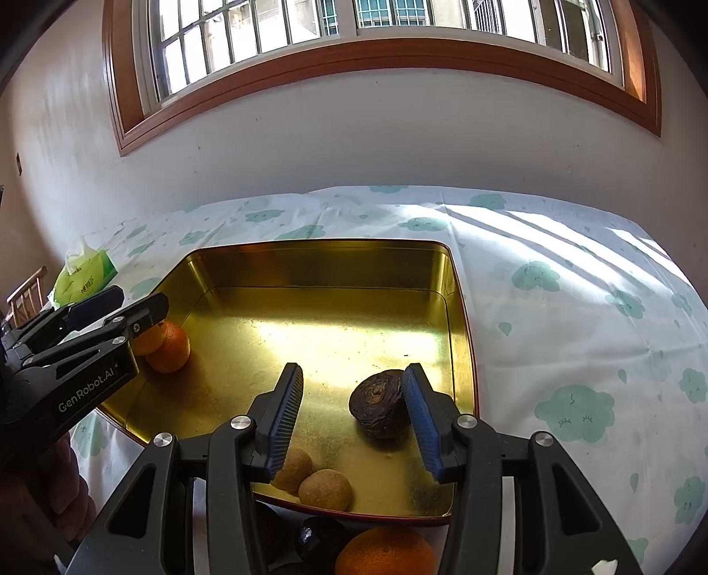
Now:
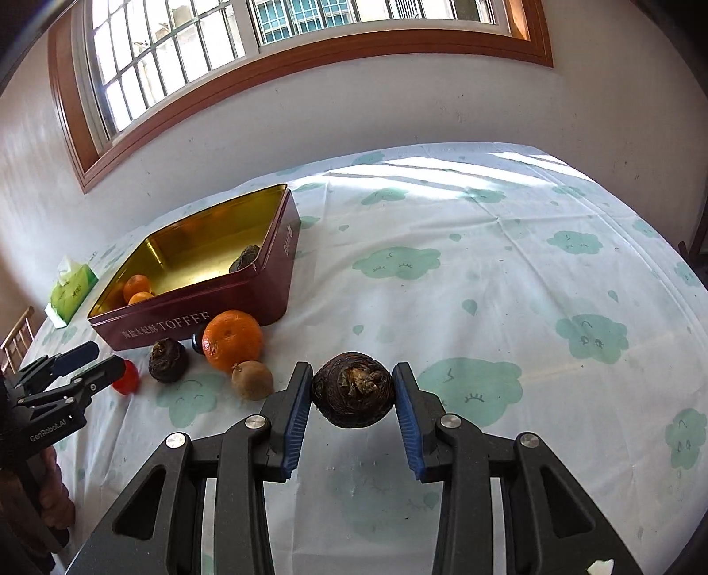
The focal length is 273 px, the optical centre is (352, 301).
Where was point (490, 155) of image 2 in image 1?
[610, 232]
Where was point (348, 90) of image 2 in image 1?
[463, 105]
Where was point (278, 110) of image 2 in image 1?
[374, 108]
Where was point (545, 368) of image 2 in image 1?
out of view
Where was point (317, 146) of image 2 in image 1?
[413, 162]
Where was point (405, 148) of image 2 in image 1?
[526, 197]
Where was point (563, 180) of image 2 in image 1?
[674, 284]
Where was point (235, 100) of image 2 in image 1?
[322, 83]
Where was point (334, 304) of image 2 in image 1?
hidden
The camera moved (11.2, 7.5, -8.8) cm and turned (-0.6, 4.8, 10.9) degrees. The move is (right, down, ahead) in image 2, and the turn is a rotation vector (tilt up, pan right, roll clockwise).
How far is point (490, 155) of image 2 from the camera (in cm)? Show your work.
Match in image 1: (610, 232)
Lens distortion: too large to triangulate
Depth by eye ~ 39.8 cm
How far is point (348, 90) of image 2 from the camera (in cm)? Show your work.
Match in image 1: (463, 105)
Lens distortion: too large to triangulate
Depth by eye ~ 48.1 cm
